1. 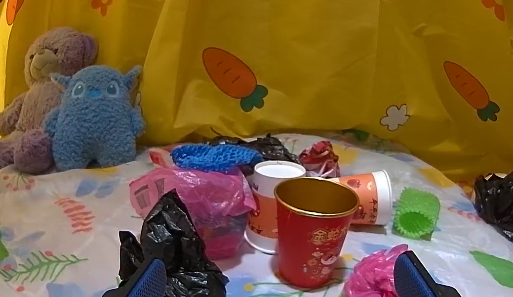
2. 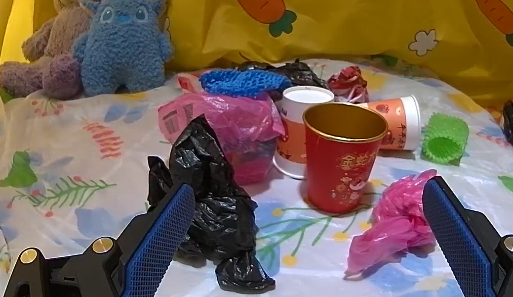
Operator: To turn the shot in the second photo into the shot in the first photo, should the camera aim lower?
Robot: no
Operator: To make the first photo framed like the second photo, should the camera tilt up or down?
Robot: down
